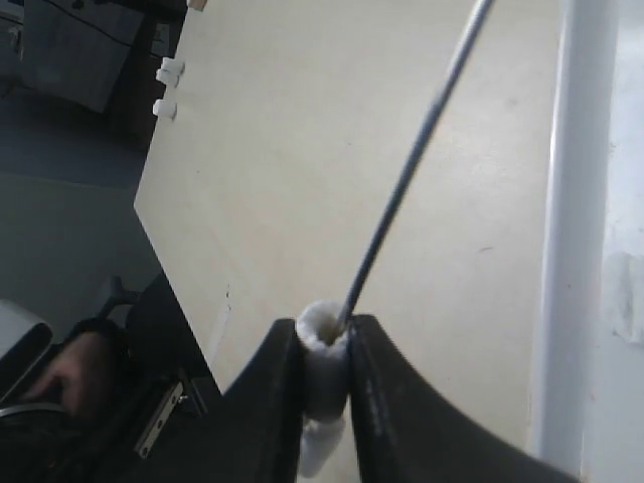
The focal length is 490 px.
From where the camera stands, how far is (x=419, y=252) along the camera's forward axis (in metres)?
0.266

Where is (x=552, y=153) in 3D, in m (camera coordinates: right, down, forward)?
(0.094, -0.027, 0.203)

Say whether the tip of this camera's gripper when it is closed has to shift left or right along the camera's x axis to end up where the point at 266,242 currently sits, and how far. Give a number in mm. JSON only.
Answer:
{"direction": "left", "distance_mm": 46}

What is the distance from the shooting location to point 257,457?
6.5 centimetres

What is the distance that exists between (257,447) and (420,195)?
21.8cm

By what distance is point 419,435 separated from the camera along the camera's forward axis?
69 mm

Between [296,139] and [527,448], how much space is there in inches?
10.47

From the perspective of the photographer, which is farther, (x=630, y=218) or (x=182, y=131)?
(x=182, y=131)

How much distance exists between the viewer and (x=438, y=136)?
0.268 meters

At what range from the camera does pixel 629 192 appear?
183 mm

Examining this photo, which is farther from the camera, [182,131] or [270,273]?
[182,131]

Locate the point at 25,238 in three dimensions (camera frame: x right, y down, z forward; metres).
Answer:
(-0.776, 0.050, 1.317)

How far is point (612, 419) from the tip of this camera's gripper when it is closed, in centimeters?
12.1

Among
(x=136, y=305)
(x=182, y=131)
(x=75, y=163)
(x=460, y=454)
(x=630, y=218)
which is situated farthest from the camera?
(x=75, y=163)

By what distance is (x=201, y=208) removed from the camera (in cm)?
53.2

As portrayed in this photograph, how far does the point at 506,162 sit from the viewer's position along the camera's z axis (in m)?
0.230

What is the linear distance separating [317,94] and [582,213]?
22.8 cm

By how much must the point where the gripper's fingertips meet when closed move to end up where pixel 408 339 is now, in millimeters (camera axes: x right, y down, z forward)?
(45, 30, 143)

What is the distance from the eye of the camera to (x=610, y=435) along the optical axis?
175 millimetres

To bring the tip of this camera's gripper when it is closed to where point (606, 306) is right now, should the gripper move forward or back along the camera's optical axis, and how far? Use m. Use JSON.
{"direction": "forward", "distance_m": 0.063}

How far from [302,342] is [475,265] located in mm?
151

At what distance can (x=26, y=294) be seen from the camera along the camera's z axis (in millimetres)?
1318

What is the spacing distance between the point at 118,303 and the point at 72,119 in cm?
102.8

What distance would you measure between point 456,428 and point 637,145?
15.9 cm

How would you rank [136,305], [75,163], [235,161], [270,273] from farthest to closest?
[75,163] > [136,305] > [235,161] > [270,273]

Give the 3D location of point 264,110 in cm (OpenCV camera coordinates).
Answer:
(-5.1, -9.8, 44.4)
